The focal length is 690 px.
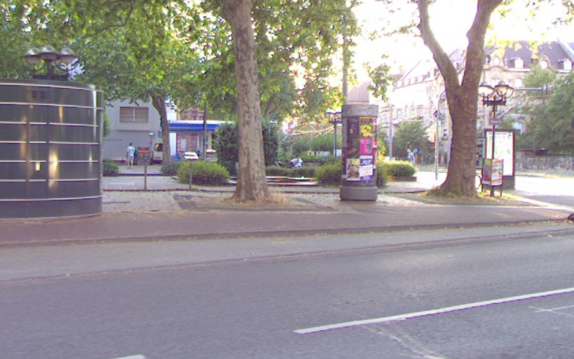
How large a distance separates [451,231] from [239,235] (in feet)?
14.0

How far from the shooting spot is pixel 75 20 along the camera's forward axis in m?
24.0

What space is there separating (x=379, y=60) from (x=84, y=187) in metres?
18.7

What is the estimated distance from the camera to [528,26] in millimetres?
30892

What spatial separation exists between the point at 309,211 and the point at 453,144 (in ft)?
27.7

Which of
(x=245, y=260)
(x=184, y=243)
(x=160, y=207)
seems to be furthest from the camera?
(x=160, y=207)

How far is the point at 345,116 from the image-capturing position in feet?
68.0

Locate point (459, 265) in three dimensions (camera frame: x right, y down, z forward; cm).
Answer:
(232, 111, 981)

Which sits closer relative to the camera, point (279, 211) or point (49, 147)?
point (49, 147)

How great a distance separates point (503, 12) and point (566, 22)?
178 inches

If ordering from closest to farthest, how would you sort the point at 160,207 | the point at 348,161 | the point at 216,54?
1. the point at 160,207
2. the point at 348,161
3. the point at 216,54

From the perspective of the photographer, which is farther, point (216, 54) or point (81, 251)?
point (216, 54)

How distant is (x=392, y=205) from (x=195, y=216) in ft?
19.0

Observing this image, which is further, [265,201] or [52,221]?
[265,201]

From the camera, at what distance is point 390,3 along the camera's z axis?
27.6 metres

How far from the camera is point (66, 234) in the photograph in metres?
12.2

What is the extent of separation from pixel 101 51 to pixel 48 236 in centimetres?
5087

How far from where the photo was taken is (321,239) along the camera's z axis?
12.6 metres

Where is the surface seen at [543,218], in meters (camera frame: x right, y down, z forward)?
(5.86, 0.86, 16.82)

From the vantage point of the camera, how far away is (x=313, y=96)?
60.1 meters

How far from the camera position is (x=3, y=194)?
13.0 meters

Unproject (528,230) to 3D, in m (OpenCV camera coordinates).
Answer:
(4.89, 0.99, 14.88)

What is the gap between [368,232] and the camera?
45.4 ft
